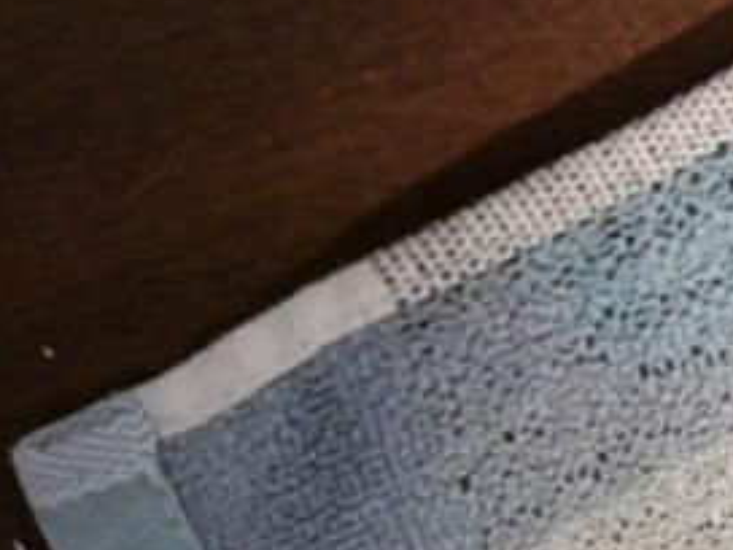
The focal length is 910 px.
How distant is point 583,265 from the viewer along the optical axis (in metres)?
0.10

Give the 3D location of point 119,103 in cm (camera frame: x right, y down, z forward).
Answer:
(-2.6, -1.8, 9.3)

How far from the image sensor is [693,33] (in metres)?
0.10

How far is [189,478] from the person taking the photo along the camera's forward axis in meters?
0.09

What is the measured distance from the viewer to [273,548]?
9.5 centimetres

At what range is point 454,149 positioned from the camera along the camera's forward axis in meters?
0.10

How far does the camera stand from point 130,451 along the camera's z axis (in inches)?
3.61

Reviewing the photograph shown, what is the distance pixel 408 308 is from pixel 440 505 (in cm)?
2.2

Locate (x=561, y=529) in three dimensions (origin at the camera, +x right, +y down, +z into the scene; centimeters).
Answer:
(2.2, 2.9, 9.9)

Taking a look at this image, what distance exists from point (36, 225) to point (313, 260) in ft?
0.10

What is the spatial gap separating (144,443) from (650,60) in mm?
71

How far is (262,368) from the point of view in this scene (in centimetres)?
9.4

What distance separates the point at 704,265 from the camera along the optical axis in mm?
99

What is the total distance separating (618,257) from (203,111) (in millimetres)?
48

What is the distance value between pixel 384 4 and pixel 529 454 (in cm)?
5.2

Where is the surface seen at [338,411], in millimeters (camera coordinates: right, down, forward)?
(-3, 14, 95)

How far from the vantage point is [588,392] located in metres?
0.10

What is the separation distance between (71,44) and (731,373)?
0.275ft
